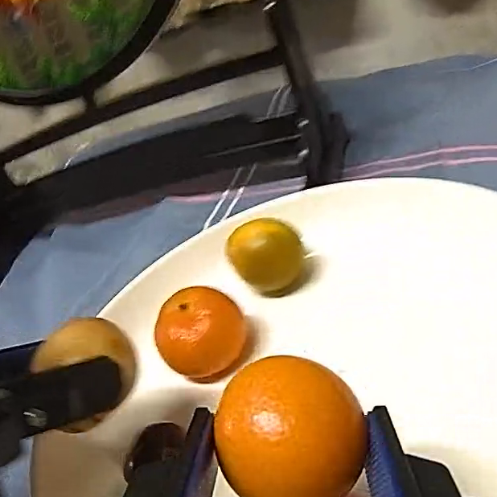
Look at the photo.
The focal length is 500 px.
[request] How wide does the hand have to open to take the yellow-green fruit near (x=267, y=252)?
[a] 4.1cm
[b] 2.6cm
[c] 6.6cm
[d] 10.5cm
[reply] [a]
[request] How far away does the white plate sit from the point where this was shot?
[a] 13.3cm
[b] 21.2cm
[reply] [b]
